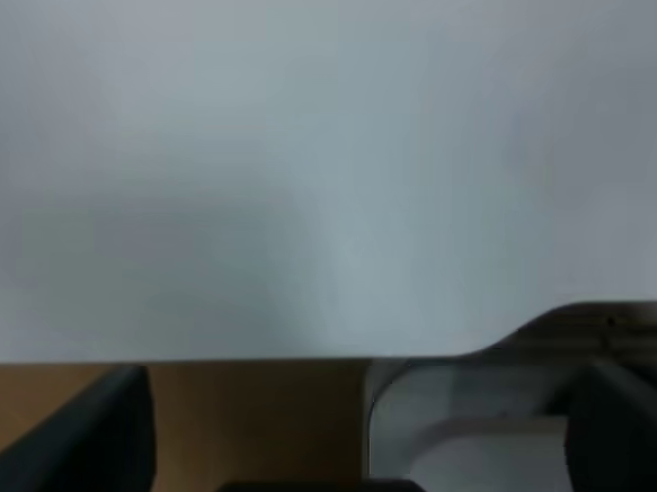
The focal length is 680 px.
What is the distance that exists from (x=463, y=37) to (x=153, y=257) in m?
0.174

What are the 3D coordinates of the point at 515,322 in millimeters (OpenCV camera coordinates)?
(89, 36, 324)

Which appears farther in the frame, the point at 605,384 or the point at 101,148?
the point at 101,148

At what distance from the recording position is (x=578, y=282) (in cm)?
32.0

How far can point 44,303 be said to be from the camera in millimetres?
326

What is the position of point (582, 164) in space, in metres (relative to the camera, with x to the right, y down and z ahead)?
(0.116, -0.037, 0.312)

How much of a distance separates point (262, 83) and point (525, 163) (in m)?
0.126

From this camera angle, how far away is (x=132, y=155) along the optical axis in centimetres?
31.6

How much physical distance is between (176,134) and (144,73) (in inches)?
1.17

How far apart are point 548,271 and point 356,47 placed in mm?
136

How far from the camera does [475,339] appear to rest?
0.325 metres

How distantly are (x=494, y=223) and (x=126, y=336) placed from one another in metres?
0.181

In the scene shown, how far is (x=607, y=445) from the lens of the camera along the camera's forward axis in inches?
4.24

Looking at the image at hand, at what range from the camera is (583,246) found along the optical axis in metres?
0.317

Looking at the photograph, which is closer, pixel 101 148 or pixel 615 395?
pixel 615 395

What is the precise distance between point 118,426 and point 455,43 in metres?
0.249

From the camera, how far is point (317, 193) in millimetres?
316

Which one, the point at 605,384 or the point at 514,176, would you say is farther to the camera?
the point at 514,176

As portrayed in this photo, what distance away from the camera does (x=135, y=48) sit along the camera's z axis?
30.9 centimetres

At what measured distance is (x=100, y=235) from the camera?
0.321m

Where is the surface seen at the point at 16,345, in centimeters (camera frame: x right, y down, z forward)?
(-14.7, 4.7, 32.9)
